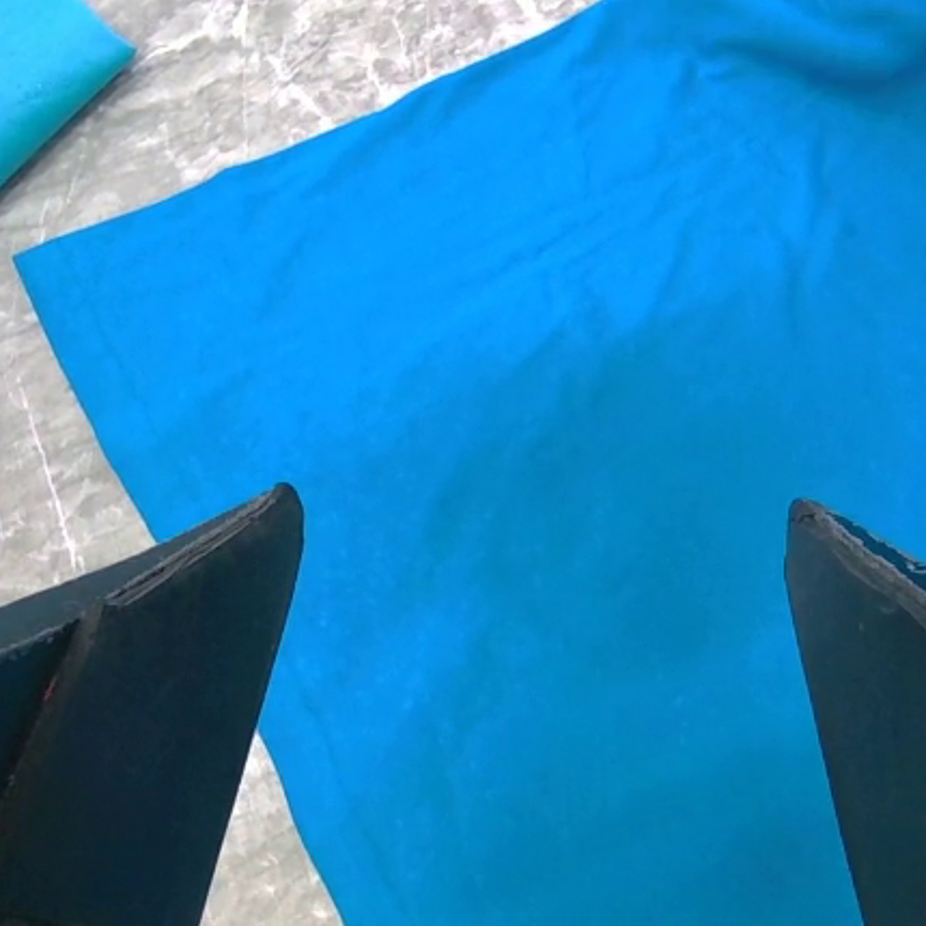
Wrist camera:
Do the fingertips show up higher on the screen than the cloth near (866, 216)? No.
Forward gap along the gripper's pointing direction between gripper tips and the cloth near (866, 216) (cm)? Close to 24.9 cm.
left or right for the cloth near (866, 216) Looks like right.
